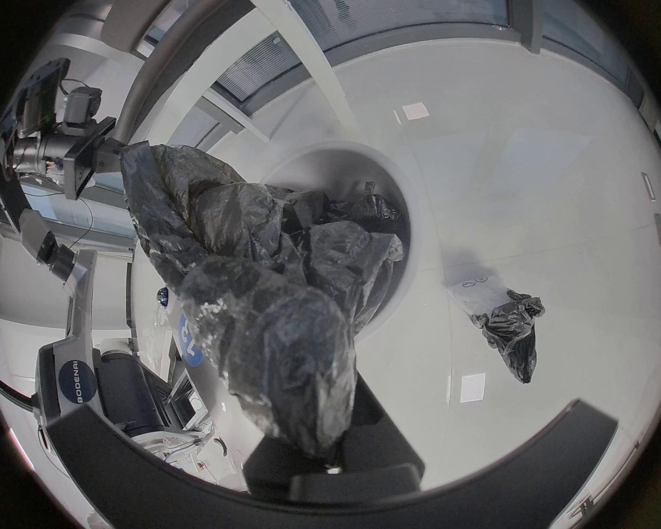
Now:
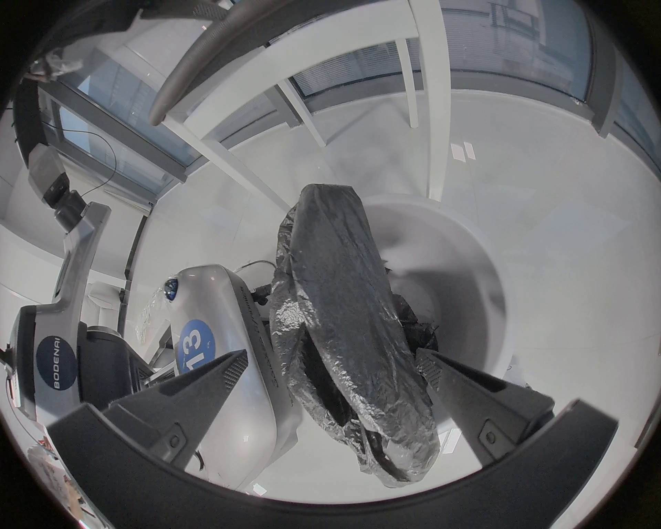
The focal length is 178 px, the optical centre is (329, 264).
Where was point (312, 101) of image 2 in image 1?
[249, 103]
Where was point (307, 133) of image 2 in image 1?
[251, 134]
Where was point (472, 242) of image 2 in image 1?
[361, 159]
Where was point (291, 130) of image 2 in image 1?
[237, 135]
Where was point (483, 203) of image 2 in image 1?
[417, 142]
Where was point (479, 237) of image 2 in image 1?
[363, 152]
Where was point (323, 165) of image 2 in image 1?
[271, 158]
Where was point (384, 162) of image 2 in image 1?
[321, 137]
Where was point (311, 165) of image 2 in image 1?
[261, 161]
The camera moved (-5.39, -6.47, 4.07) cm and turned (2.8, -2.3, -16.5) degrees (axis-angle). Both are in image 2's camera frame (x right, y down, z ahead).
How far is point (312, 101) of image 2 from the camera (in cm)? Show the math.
In image 1: (249, 103)
Lens distortion: too large to triangulate
Depth by eye ≈ 66.1 cm
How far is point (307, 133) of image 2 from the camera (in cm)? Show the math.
In image 1: (251, 134)
Lens distortion: too large to triangulate
Depth by eye ≈ 67.8 cm
